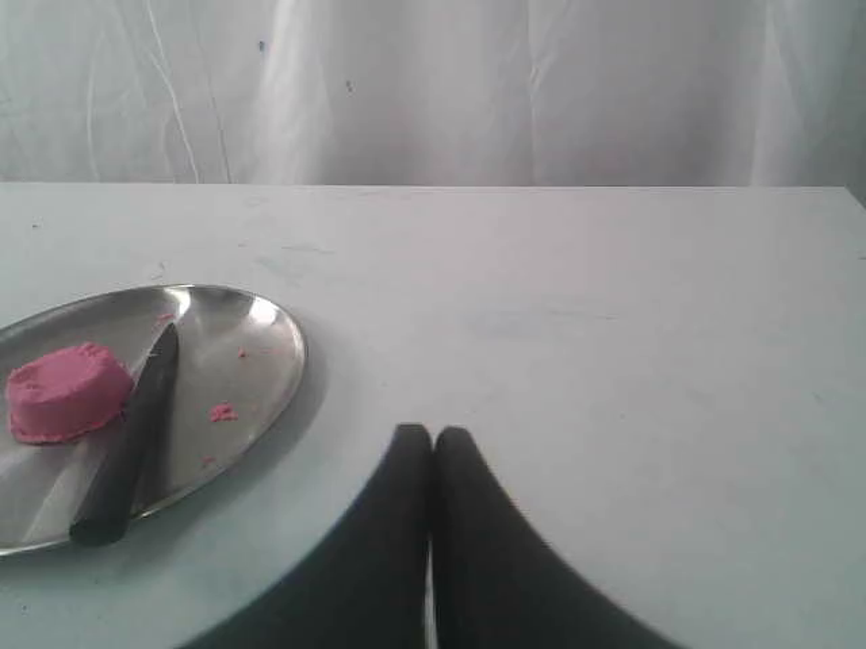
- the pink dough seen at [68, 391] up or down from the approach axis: Down
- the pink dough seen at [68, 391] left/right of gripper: Left
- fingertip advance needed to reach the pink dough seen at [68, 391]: 266 mm
